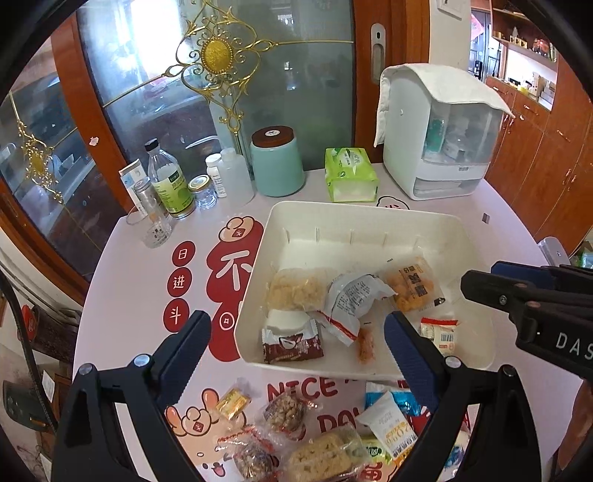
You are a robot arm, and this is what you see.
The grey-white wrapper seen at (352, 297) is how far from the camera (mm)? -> roughly 293 millimeters
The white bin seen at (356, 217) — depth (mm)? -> roughly 352 millimeters
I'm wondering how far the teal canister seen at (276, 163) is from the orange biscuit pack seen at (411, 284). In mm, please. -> roughly 332 millimeters
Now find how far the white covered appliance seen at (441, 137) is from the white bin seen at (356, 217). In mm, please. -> roughly 262 millimeters
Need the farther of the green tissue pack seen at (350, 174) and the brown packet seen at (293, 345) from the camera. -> the green tissue pack
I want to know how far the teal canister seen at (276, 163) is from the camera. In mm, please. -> roughly 433 millimeters
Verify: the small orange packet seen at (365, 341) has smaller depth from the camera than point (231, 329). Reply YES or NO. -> YES
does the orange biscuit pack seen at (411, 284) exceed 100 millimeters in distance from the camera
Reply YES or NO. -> YES
